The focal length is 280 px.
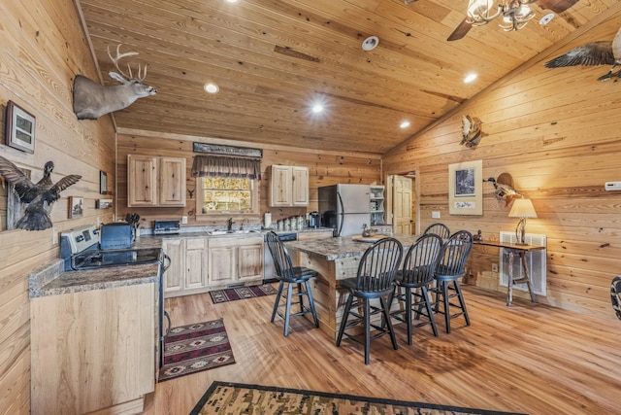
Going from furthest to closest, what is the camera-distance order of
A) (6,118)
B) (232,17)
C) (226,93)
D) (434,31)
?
1. (226,93)
2. (434,31)
3. (232,17)
4. (6,118)

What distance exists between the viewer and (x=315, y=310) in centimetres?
305

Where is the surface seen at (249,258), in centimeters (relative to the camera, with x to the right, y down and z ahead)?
(-98, 82, 455)

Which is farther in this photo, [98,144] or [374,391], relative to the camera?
[98,144]

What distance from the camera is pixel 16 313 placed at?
1438mm

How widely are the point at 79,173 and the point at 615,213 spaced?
5.60 meters

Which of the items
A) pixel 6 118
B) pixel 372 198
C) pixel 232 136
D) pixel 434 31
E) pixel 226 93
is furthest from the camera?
pixel 372 198

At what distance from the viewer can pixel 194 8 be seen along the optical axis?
2.62 metres

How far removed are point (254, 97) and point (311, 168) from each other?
2136 mm

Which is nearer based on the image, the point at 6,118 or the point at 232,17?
the point at 6,118

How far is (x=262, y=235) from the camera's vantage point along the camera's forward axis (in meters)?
4.66

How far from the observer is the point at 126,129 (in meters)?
4.33

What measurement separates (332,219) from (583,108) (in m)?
3.82

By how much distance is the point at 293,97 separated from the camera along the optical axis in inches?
163

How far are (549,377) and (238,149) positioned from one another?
4.87 m

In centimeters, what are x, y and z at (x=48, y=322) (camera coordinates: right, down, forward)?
(-150, 65, 161)

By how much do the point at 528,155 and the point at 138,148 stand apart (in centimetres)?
581

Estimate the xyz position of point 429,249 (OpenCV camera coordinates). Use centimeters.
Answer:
(115, 40, 273)

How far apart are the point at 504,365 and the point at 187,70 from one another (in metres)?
4.37

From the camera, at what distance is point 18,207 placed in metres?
1.46

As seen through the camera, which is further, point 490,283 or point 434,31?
point 490,283

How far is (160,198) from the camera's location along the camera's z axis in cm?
431

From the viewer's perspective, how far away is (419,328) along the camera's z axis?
9.99 ft
